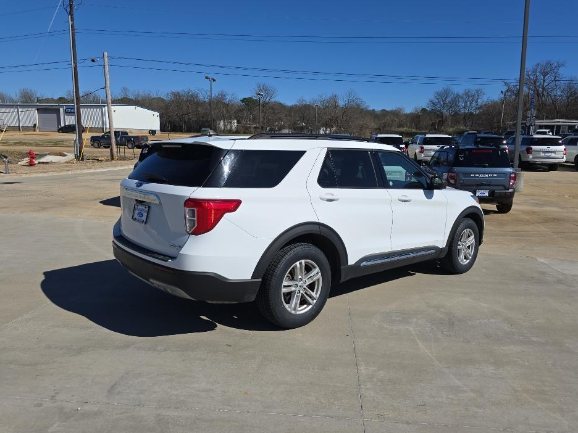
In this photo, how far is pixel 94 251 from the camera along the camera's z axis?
7155mm

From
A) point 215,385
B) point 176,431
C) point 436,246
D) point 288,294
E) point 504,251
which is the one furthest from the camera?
point 504,251

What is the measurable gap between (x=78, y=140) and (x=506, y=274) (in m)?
28.3

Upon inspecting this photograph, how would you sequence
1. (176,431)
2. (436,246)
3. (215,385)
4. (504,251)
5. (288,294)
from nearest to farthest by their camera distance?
(176,431) → (215,385) → (288,294) → (436,246) → (504,251)

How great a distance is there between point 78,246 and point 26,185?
33.8ft

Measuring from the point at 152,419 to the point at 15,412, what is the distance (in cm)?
90

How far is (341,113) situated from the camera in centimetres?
7817

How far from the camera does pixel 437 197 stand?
5.71 m

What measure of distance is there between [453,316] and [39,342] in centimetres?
391

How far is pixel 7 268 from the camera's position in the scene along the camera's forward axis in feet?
20.4

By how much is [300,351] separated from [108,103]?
29021 mm

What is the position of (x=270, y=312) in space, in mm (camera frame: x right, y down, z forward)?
(-161, 847, 4164)

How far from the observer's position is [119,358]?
382 centimetres

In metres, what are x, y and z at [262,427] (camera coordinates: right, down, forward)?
(-0.16, 1.32, 2.96)

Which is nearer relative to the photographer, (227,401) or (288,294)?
(227,401)

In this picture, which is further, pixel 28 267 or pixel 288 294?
pixel 28 267

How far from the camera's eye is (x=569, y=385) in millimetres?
3491

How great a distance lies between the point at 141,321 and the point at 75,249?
11.0ft

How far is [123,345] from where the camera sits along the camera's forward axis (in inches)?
160

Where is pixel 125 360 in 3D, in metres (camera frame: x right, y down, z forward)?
(-1.31, 1.15, 3.79)

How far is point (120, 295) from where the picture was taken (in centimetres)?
527

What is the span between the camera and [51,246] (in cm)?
744

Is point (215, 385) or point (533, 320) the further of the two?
point (533, 320)
